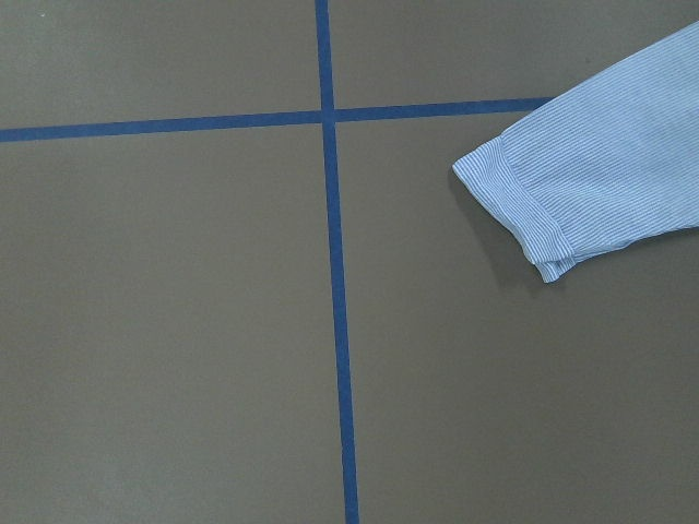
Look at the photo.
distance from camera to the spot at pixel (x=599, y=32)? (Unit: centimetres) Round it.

40 centimetres

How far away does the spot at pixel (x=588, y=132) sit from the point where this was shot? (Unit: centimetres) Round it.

39 centimetres

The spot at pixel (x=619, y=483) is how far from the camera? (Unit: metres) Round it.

0.38 metres

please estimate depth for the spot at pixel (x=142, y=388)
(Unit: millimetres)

384 millimetres

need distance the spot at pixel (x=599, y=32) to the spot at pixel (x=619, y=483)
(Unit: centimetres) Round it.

35 centimetres

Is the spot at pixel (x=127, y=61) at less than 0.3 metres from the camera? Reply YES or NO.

NO

